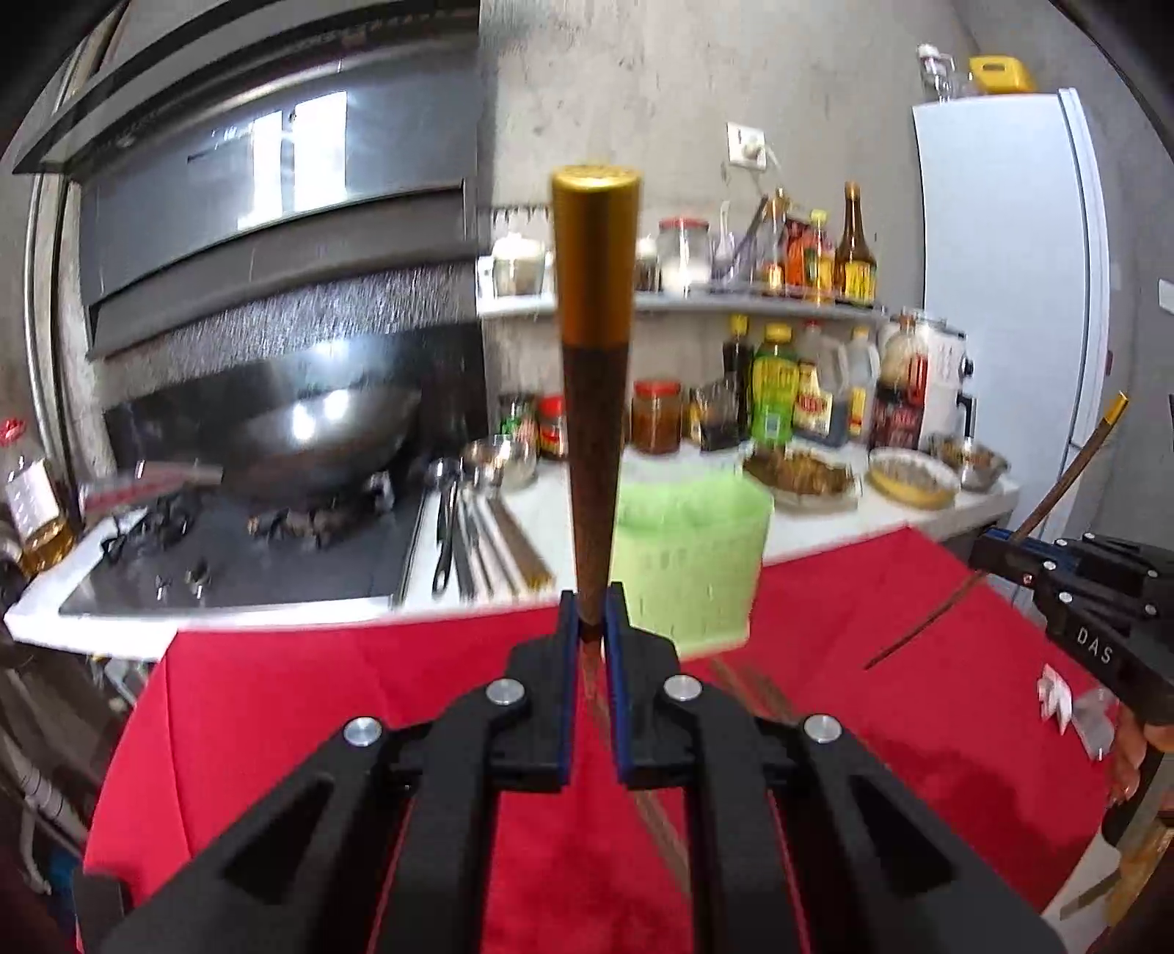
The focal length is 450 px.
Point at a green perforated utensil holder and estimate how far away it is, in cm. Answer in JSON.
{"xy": [687, 551], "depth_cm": 33.5}
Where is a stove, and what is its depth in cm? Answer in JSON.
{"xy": [275, 558], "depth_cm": 51.3}
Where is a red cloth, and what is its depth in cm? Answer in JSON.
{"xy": [234, 707], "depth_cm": 29.4}
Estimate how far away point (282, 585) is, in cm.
46.1
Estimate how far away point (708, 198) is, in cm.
70.8
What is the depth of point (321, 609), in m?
0.430
